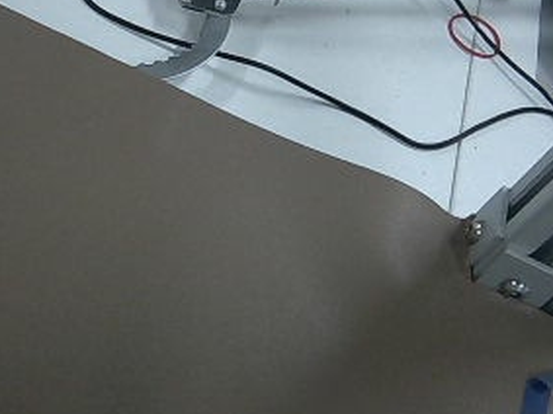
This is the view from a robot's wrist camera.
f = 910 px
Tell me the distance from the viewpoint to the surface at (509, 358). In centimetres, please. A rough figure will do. ~33 centimetres
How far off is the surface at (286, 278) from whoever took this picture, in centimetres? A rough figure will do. ~32 centimetres
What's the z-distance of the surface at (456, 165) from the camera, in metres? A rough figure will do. ~0.55 metres
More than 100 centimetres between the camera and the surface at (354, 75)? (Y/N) N
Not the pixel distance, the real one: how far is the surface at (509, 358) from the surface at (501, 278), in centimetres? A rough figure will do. ~3 centimetres
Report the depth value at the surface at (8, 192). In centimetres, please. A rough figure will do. ~29 centimetres
